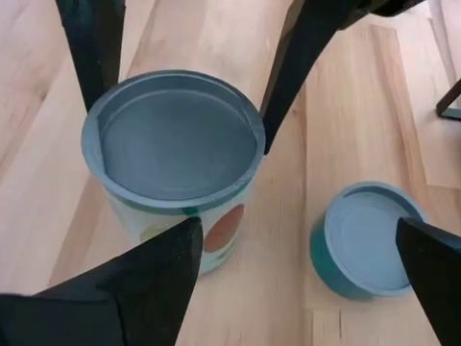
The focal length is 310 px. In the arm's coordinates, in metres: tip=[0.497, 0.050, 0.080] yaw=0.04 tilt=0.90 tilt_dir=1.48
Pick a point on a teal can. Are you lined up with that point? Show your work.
Teal can: at (364, 235)
Spot straight below the gripper: (269, 279)
Error right in the picture ≈ 0.050 m
Error up in the picture ≈ 0.020 m
Picture right, in the arm's axes = (cos(yaw), sin(yaw)) = (cos(0.04), sin(0.04)) = (0.999, 0.040)
Picture up, in the arm's axes = (-sin(yaw), cos(yaw)) = (-0.040, 0.999)
Move = error right × picture right + error up × picture up = 0.050 × (0.999, 0.040) + 0.020 × (-0.040, 0.999) = (0.049, 0.022) m
New position = tip + move = (0.497, 0.050) + (0.049, 0.022) = (0.546, 0.072) m
Length of the move = √(0.049² + 0.022²) = 0.054 m
Lined up (within 0.02 m)? 0.054 ≥ 0.02, so no
